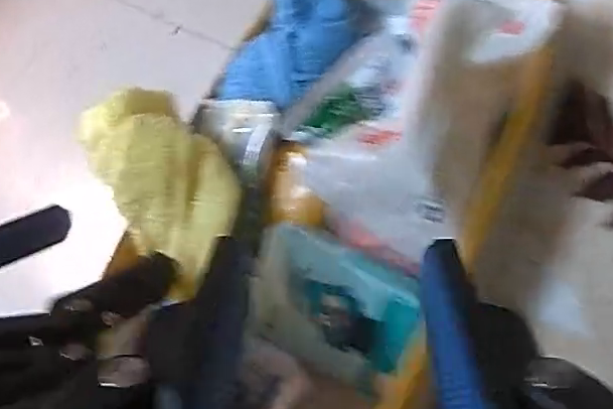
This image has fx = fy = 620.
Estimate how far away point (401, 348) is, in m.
0.22
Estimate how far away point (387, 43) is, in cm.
29.3
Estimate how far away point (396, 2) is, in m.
0.35
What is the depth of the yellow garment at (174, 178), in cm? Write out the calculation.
Real span ≈ 6.1 cm
Opposite edges: (119, 215), (221, 147)
Apparent span = √((221 - 119)² + (215 - 147)²) = 123 px
Depth = focal length · real span / apparent span = 620 · 6.1 / 123 = 30.7 cm
